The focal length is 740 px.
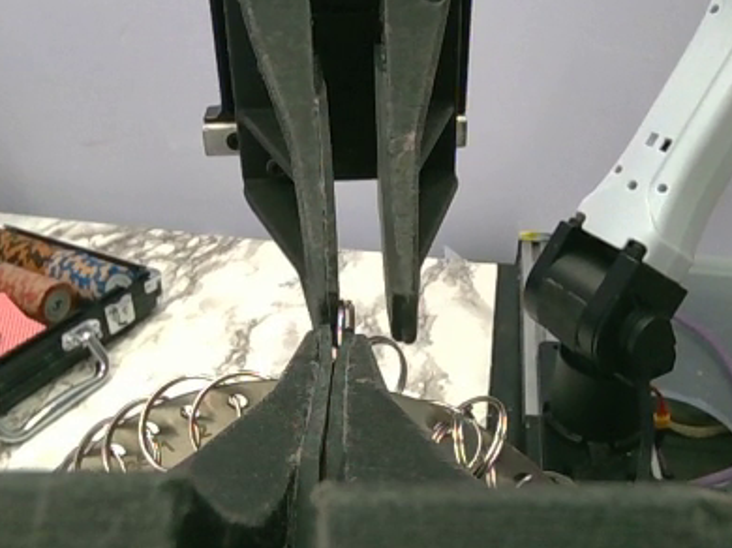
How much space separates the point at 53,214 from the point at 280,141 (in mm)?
771

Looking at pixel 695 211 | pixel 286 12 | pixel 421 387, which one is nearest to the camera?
pixel 286 12

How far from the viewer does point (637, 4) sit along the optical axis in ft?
2.149

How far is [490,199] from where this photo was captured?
774 mm

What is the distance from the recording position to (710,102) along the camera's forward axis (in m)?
0.409

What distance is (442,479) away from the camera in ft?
0.257

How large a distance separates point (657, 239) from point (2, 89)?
2.348ft

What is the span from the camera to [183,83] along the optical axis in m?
0.768

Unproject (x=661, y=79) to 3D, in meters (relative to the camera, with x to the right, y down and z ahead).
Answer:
(0.278, -0.183, 0.683)

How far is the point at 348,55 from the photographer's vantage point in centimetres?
19.6

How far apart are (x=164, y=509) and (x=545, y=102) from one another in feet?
2.376

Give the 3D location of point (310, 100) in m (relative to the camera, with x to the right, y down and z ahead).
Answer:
(-0.012, -0.038, 0.162)

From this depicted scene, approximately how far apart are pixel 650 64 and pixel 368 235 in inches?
12.99

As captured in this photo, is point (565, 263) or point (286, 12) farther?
point (565, 263)

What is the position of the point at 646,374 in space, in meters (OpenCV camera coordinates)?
(0.171, 0.061, 0.447)

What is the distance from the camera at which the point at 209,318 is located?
64.4 centimetres

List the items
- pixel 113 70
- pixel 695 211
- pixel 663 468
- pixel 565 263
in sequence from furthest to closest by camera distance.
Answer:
pixel 113 70 → pixel 663 468 → pixel 565 263 → pixel 695 211

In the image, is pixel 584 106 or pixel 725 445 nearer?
pixel 725 445

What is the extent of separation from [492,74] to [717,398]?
35.7 centimetres

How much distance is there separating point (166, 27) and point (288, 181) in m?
0.609

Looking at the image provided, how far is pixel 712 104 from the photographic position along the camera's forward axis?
0.409 meters

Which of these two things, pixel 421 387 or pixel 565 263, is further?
pixel 421 387

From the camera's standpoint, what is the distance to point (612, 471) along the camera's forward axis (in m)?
0.477
